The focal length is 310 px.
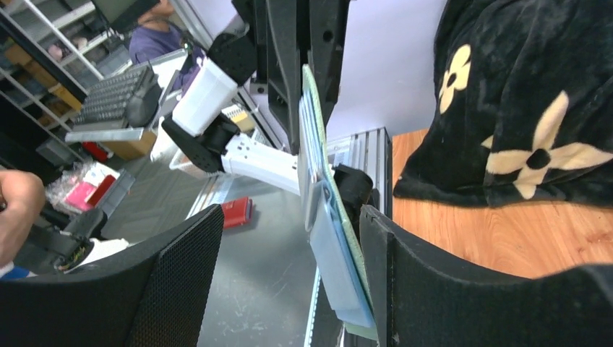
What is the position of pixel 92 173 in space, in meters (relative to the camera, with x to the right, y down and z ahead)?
(-2.234, 0.024, 3.269)

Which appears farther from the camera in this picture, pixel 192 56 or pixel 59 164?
pixel 59 164

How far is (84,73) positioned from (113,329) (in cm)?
460.7

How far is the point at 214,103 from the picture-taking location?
1.454ft

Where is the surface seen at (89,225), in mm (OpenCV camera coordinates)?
(-1184, 297, 1707)

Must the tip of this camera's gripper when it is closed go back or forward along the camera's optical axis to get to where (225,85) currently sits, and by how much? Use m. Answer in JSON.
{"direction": "forward", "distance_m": 0.254}

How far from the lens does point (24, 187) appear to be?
89.4 cm

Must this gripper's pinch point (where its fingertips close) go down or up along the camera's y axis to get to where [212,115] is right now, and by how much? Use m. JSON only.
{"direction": "up", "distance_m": 0.105}

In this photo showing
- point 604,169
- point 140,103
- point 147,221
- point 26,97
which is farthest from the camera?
point 26,97

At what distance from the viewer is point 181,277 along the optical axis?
0.315ft

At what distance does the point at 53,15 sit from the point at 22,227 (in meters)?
3.83

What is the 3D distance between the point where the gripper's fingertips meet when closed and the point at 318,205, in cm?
3.9

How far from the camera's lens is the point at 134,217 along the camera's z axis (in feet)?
9.36

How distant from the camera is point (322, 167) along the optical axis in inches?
7.00

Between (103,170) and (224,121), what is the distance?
3.46m

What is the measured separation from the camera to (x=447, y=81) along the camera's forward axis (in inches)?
21.58

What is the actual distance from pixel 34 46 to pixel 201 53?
405.9 centimetres

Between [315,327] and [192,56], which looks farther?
[192,56]

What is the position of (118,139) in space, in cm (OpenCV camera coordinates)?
(-35.6, -6.2, 59.2)

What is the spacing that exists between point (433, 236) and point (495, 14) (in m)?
0.38

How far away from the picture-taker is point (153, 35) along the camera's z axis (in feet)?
4.42

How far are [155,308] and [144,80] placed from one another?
63.9cm

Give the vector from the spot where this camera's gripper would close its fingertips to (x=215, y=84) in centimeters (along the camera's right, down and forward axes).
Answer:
(-11.0, -13.4, 25.8)

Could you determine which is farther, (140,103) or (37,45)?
(37,45)

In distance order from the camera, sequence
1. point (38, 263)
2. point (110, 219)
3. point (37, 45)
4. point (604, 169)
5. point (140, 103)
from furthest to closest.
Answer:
1. point (37, 45)
2. point (110, 219)
3. point (38, 263)
4. point (140, 103)
5. point (604, 169)

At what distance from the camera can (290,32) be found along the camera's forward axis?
0.691ft

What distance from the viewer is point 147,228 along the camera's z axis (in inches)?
102.57
